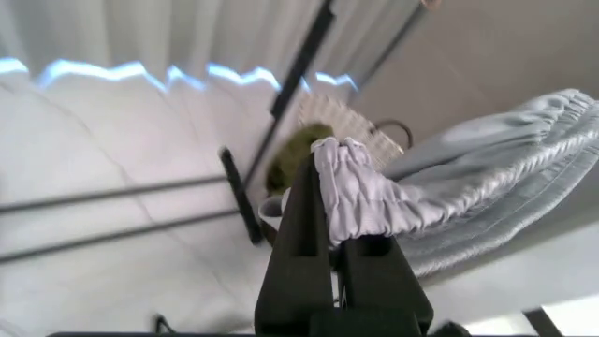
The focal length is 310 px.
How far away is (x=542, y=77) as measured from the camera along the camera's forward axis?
1.13 meters

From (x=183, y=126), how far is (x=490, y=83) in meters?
1.28

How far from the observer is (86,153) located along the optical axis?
1023 mm

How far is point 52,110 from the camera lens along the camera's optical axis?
105.7 cm

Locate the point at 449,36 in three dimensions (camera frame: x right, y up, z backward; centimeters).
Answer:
(68.1, 60.3, -135.8)

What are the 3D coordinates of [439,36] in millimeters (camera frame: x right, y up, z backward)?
(649, 612, -1391)

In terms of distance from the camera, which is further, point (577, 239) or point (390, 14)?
point (390, 14)

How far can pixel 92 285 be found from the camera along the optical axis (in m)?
0.82

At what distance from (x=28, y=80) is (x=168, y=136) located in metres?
0.51

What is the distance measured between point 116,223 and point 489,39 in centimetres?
155.6

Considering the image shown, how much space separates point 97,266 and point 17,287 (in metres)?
0.17

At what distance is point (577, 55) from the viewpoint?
1.06 m

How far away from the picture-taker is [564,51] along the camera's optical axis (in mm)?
1084

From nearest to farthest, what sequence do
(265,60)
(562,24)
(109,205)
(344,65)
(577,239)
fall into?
(577,239)
(109,205)
(562,24)
(265,60)
(344,65)

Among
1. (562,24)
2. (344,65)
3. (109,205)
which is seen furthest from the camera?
(344,65)

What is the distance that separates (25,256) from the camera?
79.8cm

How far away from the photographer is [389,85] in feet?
5.28

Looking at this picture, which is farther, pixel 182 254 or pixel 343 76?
pixel 343 76

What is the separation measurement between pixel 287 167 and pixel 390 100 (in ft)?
3.50

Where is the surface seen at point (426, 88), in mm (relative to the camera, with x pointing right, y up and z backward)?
(618, 393, -1462)

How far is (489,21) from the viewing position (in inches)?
48.78

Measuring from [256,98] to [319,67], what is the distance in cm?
40.9

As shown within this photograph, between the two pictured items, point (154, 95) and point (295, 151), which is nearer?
point (295, 151)
